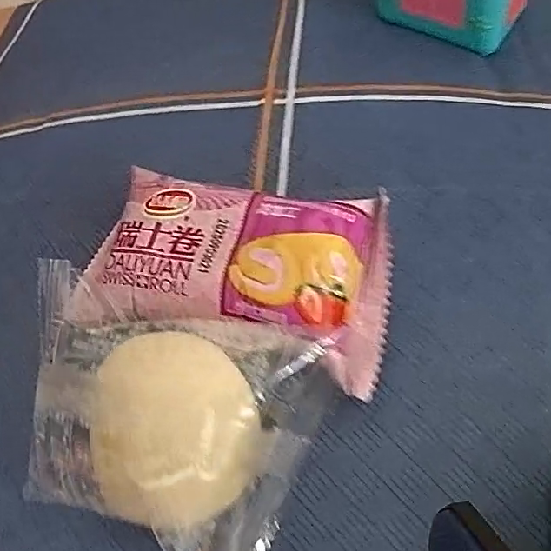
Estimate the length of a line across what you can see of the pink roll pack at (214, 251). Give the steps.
Real size ≈ 9.5 cm
Opposite edges: (116, 224), (389, 301)
Apparent size = √((389 - 116)² + (301 - 224)²) = 284 px
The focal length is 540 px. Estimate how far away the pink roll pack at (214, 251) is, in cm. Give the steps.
Distance = focal length · real size / apparent size = 540 · 9.5 / 284 = 18.1 cm
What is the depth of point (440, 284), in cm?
17.2
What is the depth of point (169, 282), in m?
0.17
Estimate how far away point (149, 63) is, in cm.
25.8
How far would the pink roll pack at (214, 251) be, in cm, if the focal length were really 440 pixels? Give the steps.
Distance = focal length · real size / apparent size = 440 · 9.5 / 284 = 14.7 cm
